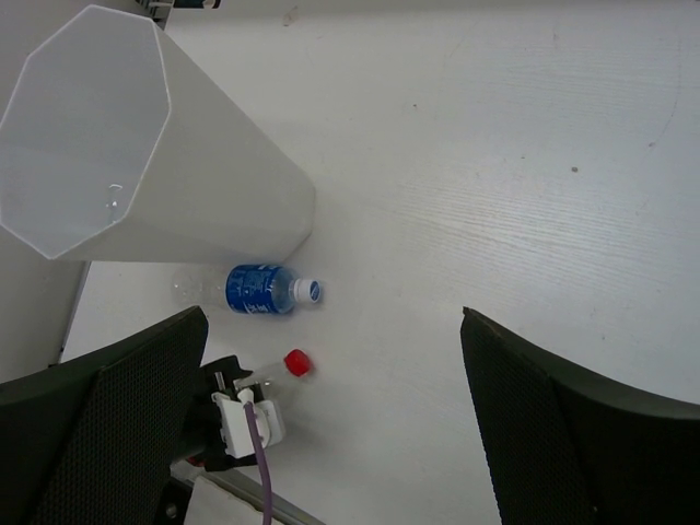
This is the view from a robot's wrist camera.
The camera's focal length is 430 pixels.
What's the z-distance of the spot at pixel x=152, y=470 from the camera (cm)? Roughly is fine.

11 cm

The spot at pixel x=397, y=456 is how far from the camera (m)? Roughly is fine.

0.49 m

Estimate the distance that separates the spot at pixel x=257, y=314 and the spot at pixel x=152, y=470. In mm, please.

449 mm

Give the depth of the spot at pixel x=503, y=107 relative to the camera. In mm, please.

499 mm

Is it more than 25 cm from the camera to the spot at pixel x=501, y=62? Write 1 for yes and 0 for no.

1

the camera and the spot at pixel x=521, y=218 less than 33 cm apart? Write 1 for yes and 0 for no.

0

